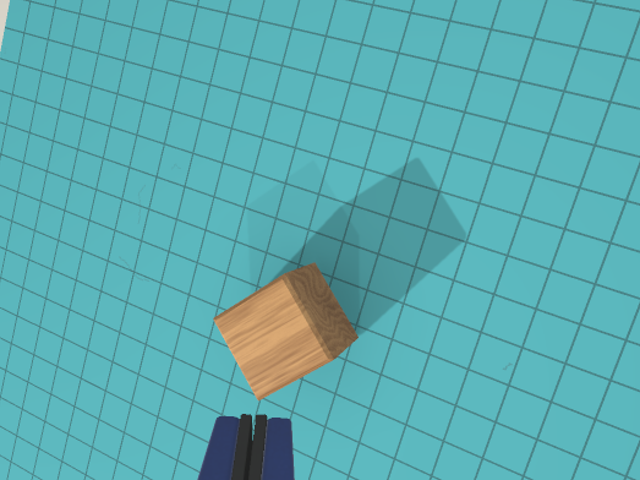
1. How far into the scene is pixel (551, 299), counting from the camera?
around 23.5 cm
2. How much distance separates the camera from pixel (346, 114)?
around 25.4 cm
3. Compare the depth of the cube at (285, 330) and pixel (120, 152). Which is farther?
pixel (120, 152)
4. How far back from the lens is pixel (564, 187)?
around 23.0 cm
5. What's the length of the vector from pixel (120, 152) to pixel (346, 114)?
around 11.7 cm
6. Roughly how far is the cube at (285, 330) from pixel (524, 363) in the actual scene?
around 9.5 cm
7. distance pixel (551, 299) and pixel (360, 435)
around 9.9 cm
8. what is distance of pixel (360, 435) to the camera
around 26.5 cm
